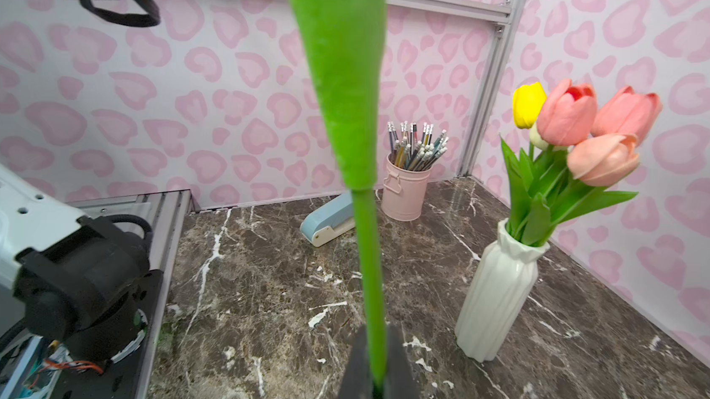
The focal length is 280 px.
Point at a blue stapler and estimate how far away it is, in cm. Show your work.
Position in the image: (331, 220)
Opposite edges: (322, 206), (339, 235)
Size in pixels = sqrt((339 - 322)^2 + (235 - 206)^2) = 34 px
Physical size: about 6.3 cm
Distance from the camera = focal length * physical size / size in pixels = 280 * 6.3 / 34 = 51.9 cm
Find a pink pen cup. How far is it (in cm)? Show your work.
Position in the image: (404, 183)
Opposite edges: (395, 219), (407, 170)
Size in pixels = sqrt((407 - 395)^2 + (219 - 170)^2) = 50 px
Physical size: about 10.8 cm
Distance from the camera = focal length * physical size / size in pixels = 280 * 10.8 / 50 = 60.5 cm
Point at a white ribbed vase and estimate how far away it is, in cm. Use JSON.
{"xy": [505, 278], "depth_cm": 30.4}
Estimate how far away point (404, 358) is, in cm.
7.8
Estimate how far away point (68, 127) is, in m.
0.477
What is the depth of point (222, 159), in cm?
59.8
